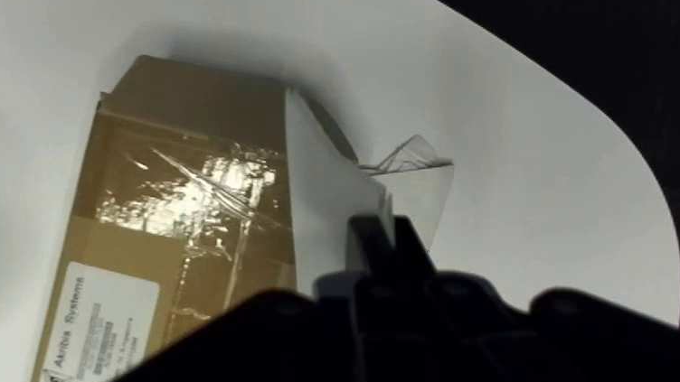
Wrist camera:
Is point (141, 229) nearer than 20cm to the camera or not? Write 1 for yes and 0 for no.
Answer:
0
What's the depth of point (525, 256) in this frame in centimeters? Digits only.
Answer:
44.2
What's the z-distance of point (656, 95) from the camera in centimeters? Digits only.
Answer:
138.3
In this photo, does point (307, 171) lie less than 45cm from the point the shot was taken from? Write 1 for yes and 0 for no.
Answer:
1
